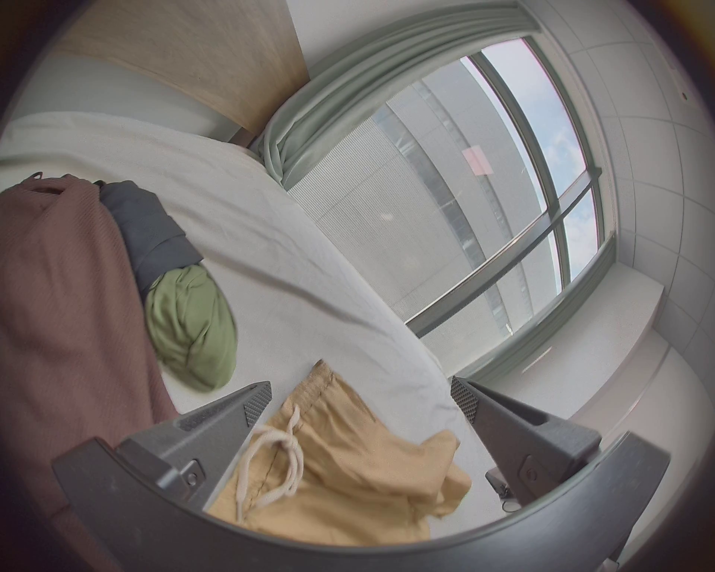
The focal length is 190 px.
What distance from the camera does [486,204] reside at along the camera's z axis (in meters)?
1.128

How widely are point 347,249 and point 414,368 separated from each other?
30.79 inches

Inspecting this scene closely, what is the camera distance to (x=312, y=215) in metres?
1.089

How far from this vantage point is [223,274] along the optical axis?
25.9 centimetres

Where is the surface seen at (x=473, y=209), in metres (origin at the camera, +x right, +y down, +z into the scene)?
(0.795, -0.530, 1.140)

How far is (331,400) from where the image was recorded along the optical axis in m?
0.215

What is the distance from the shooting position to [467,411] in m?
0.072

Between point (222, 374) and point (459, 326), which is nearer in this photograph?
point (222, 374)

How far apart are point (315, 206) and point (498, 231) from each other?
4.340ft

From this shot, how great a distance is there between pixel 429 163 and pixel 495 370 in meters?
1.882

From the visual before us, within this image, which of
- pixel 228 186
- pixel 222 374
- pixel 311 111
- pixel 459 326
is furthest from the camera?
pixel 459 326

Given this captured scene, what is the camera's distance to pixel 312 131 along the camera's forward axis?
0.758 meters

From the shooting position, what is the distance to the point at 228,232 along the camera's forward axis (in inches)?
12.43

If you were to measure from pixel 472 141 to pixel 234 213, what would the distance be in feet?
4.648

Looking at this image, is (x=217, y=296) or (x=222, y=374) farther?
(x=217, y=296)

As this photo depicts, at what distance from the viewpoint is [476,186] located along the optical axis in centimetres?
107.7

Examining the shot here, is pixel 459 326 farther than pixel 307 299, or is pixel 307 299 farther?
pixel 459 326

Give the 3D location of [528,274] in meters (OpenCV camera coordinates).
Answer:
(1.452, -0.101, 1.284)

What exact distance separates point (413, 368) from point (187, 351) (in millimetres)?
806

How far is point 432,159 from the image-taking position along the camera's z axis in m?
0.998

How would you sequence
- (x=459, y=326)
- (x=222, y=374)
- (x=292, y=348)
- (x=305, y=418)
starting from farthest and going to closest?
(x=459, y=326), (x=292, y=348), (x=305, y=418), (x=222, y=374)

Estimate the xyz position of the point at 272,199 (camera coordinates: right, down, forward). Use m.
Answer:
(-0.319, -0.331, 0.659)

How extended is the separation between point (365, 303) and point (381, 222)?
1.902 feet
